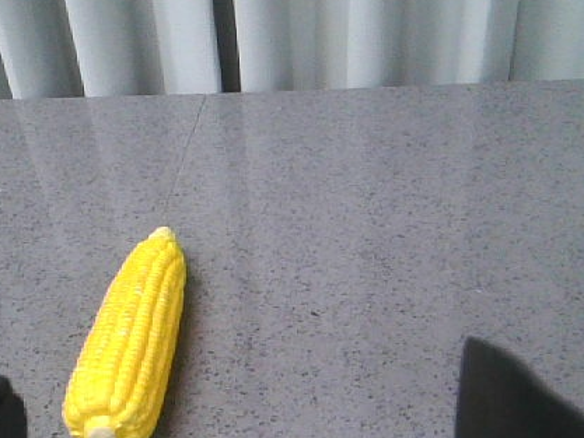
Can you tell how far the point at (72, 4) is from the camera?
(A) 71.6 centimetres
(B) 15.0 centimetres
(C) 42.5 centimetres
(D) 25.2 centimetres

(A) 71.6 centimetres

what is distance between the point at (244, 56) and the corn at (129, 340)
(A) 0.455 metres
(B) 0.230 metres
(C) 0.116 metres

(A) 0.455 metres

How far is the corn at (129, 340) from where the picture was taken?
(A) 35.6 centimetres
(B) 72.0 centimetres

(A) 35.6 centimetres

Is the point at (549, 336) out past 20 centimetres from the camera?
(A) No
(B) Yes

(B) Yes

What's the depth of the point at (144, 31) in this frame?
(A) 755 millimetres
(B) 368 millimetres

(A) 755 millimetres

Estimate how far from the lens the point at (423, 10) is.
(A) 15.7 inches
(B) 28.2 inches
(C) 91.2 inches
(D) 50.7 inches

(B) 28.2 inches

